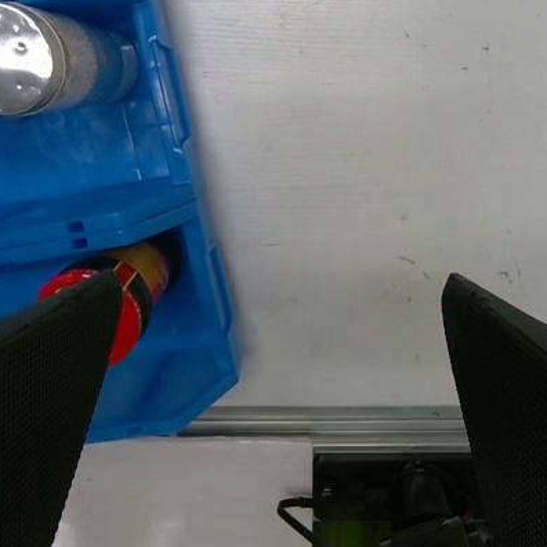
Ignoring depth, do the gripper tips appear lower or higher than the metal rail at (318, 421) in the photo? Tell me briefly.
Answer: In the photo, the gripper tips appear higher than the metal rail at (318, 421).
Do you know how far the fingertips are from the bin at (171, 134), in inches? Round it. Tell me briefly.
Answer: From the end effector fingertips to the bin at (171, 134) it is 10 inches.
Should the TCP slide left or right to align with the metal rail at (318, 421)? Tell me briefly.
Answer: With the gripper as reference, the metal rail at (318, 421) sits to the right.
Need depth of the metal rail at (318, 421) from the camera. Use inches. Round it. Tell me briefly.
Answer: Measured from the camera, the metal rail at (318, 421) is 20 inches away.
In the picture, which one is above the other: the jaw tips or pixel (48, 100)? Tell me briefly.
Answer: Pixel (48, 100) appears above the jaw tips in the picture.
